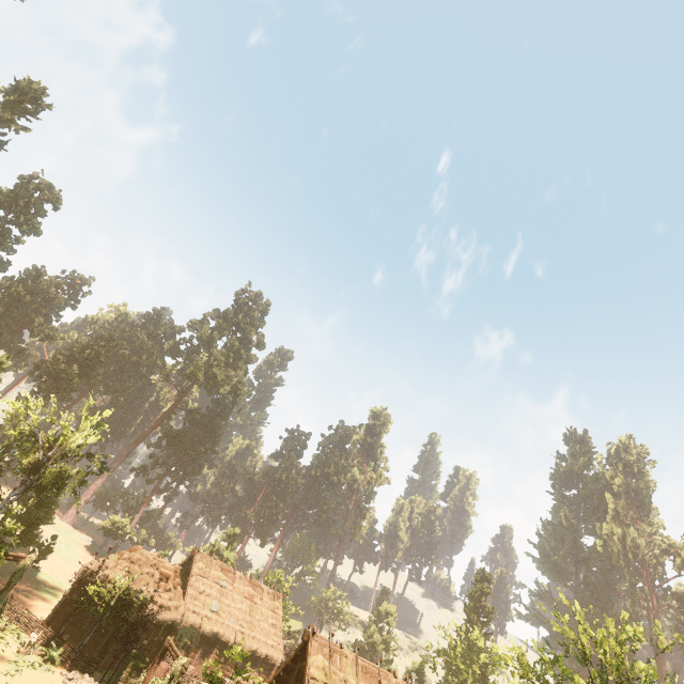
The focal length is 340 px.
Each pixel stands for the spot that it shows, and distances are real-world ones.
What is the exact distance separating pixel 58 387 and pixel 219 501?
37.8 meters

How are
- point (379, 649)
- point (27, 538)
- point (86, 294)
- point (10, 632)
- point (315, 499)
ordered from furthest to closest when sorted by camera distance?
point (315, 499) > point (86, 294) > point (379, 649) > point (27, 538) > point (10, 632)

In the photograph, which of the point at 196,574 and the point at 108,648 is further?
the point at 196,574

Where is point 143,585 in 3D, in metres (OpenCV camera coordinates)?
(-14.81, 18.16, 25.55)

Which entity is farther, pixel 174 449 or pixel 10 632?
pixel 174 449

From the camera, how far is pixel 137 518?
5628 cm

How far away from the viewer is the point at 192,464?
227 ft

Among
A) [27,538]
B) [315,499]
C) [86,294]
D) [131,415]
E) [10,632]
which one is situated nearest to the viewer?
[10,632]

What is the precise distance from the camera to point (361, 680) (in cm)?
2044

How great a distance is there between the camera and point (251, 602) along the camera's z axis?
3612 cm

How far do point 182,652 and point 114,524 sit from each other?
28.2m

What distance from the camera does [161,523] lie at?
76500 millimetres

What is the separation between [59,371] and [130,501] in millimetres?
42918

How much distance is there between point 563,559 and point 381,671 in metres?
76.7

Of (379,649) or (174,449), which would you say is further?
(174,449)

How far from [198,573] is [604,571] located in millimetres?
84671

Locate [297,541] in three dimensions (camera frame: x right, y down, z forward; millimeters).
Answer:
(-9451, 42472, 72875)

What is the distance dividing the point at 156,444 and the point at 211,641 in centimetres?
4118

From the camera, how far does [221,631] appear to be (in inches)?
1238

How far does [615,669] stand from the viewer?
810 inches

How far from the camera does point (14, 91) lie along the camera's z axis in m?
38.1

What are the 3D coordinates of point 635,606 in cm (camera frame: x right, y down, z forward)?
(5324, 4800, 6206)

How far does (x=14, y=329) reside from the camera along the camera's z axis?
59719 millimetres
